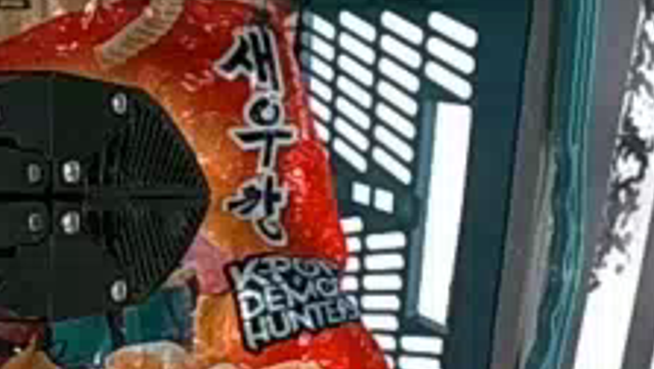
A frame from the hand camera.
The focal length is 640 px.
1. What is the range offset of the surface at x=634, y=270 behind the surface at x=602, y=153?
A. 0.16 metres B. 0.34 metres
B. 0.34 metres
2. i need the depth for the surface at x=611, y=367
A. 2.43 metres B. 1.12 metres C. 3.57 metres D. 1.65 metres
A. 2.43 metres
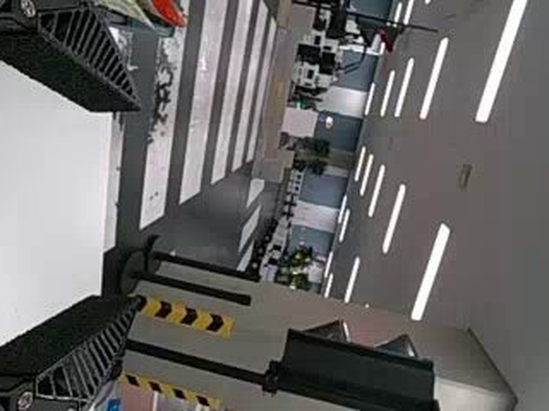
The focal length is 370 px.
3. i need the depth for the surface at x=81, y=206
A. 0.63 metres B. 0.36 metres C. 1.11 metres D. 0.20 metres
A. 0.63 metres
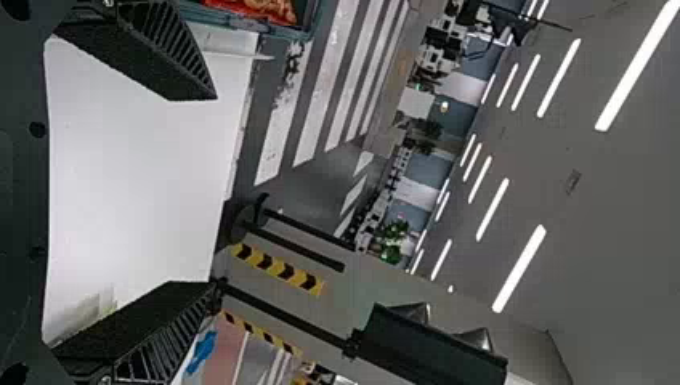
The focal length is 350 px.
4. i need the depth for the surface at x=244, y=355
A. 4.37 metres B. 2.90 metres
A. 4.37 metres
